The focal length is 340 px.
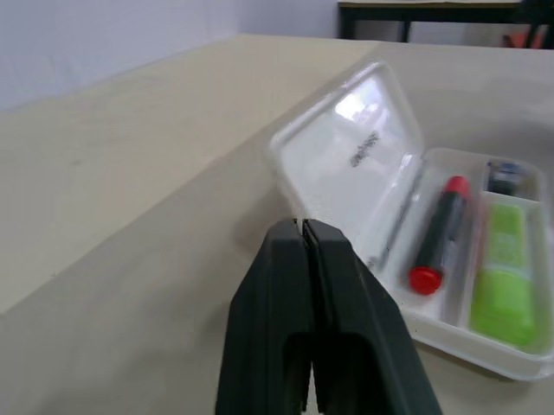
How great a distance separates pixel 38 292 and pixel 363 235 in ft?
0.655

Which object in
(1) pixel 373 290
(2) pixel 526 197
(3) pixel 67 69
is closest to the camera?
(1) pixel 373 290

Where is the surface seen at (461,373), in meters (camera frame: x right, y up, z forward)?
(0.082, -0.073, 0.150)

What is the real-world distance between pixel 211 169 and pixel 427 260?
202 mm

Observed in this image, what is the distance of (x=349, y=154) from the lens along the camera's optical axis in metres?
0.203

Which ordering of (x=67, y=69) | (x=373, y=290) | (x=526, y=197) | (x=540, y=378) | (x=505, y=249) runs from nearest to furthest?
(x=373, y=290) → (x=540, y=378) → (x=505, y=249) → (x=526, y=197) → (x=67, y=69)

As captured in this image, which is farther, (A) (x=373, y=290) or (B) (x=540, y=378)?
(B) (x=540, y=378)

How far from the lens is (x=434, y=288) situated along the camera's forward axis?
0.597 ft

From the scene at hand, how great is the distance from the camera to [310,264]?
7.3cm

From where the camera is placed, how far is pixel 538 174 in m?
0.263

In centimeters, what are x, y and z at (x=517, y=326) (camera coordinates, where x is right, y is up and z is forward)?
(11.3, -5.6, 16.0)

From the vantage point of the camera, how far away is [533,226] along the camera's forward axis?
223mm

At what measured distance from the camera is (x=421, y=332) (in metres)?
0.160

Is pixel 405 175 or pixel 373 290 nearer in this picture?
pixel 373 290

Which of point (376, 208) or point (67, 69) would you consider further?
point (67, 69)

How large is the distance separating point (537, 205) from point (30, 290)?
1.098 feet

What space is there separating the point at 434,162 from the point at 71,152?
37.1cm

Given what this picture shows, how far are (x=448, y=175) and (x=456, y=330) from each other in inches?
6.31

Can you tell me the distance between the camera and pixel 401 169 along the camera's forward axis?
0.251 m

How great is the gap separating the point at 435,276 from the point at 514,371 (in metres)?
0.053

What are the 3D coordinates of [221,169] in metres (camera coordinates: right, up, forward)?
(-0.051, 0.036, 0.312)

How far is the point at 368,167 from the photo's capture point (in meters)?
0.217

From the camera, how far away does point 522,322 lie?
16.0 centimetres
